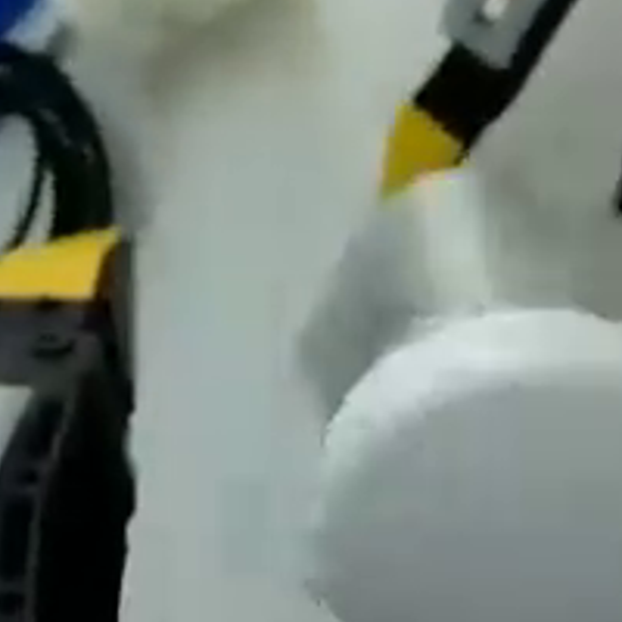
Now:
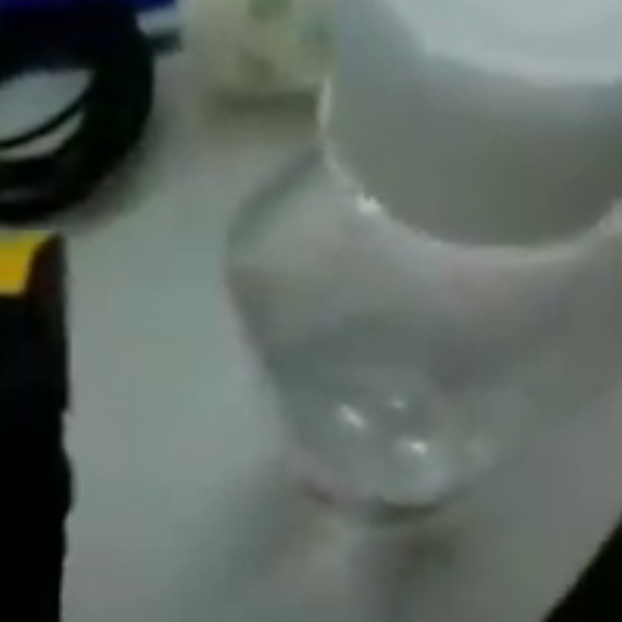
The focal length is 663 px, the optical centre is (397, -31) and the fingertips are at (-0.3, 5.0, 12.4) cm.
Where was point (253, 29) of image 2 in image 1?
out of view
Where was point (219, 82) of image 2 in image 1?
[140, 54]
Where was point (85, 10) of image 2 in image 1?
out of view
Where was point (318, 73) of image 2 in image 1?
out of view
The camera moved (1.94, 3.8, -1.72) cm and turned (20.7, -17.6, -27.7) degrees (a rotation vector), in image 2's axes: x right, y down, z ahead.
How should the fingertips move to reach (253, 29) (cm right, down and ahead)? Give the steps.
In image 1: out of view, so can't triangulate
Depth ≈ 23.6 cm
Right of the camera = (x − centre x) × depth ÷ focal length = (253 − 397) × 23.6 ÷ 663 = -5.1 cm
Down from the camera = (y − centre y) × depth ÷ focal length = (29 − (-31)) × 23.6 ÷ 663 = 2.1 cm
From the fingertips = (right, down, depth) − fingertips = (-5.1, 2.1, 23.6) − (-0.3, 5.0, 12.4) = (-4.8, -2.9, 11.2) cm
If I closed now, would that point be between the fingertips? no
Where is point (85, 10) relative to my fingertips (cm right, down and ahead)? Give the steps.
In image 1: out of view, so can't triangulate
Depth ≈ 26.8 cm
Right of the camera ≈ -13.7 cm
Down from the camera ≈ 1.8 cm
From the fingertips = (right, down, depth) − fingertips = (-13.7, 1.8, 26.8) − (-0.3, 5.0, 12.4) = (-13.4, -3.2, 14.4) cm
If I closed now, would that point be between the fingertips? no
